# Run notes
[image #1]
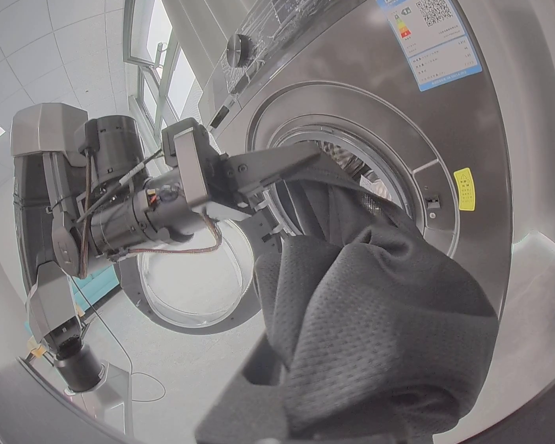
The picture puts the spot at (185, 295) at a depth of 50.6 cm.
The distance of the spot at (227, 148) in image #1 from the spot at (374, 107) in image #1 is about 40.8 cm.
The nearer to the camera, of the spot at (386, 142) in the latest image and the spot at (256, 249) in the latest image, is the spot at (386, 142) in the latest image.
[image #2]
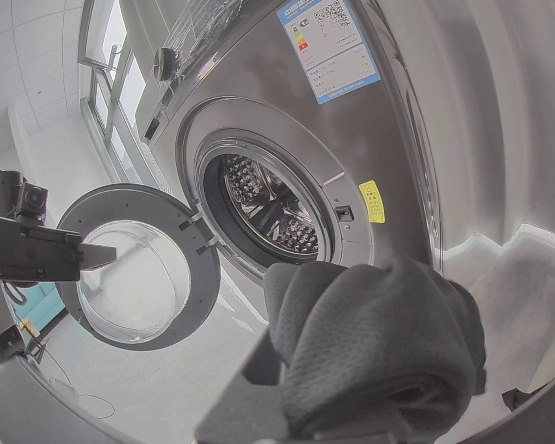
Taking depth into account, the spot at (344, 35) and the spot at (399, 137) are 10.6 cm apart.
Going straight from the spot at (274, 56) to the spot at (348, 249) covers 26.6 cm.
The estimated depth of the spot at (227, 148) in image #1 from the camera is 51.8 cm.
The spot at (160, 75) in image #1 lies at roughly 194.4 cm from the camera.
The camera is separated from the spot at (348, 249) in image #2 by 28.8 cm.
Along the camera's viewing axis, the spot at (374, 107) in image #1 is 20.1 cm out.
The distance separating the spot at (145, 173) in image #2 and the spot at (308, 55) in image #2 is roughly 275.2 cm.
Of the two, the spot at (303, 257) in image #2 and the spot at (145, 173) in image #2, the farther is the spot at (145, 173) in image #2.
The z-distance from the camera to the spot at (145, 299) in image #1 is 48.7 cm.
